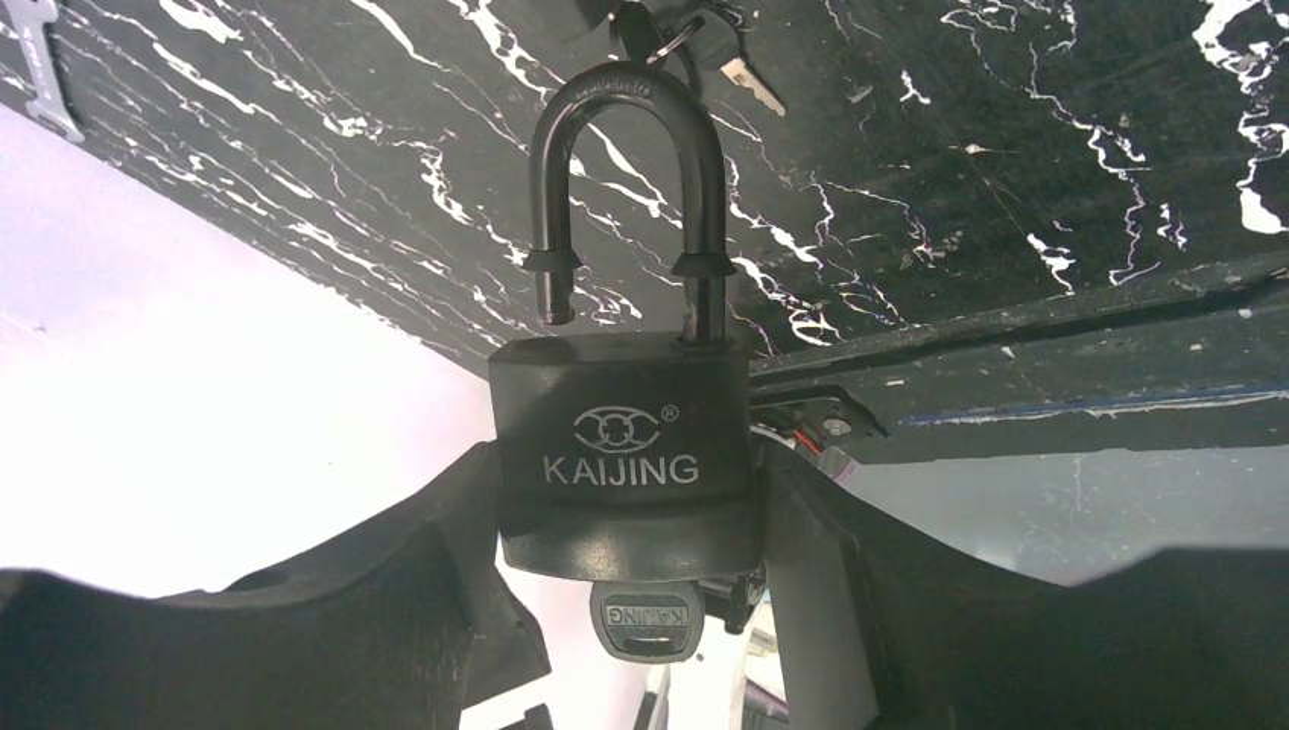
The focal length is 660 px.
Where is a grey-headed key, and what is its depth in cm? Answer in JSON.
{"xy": [646, 621], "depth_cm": 15.0}
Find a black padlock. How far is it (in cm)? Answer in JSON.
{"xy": [623, 441], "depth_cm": 12.9}
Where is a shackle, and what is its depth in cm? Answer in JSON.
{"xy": [623, 183], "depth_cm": 32.4}
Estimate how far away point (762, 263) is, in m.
0.345
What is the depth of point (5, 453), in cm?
48.6
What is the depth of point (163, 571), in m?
0.534
